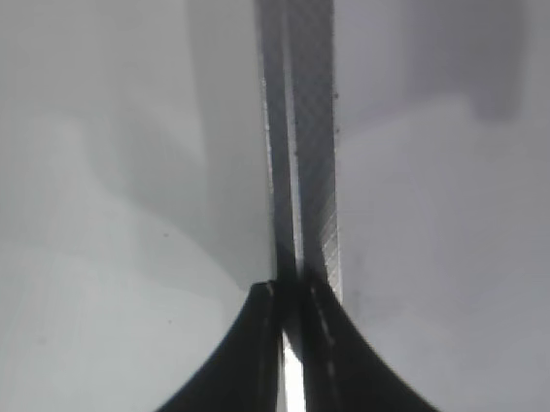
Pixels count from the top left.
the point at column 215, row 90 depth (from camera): 10.7 centimetres
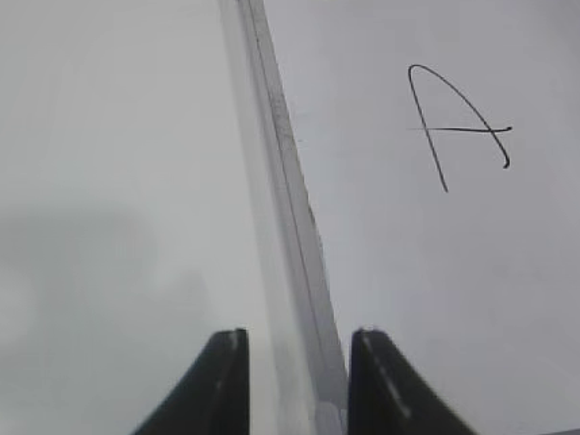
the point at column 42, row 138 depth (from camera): 44.1 centimetres
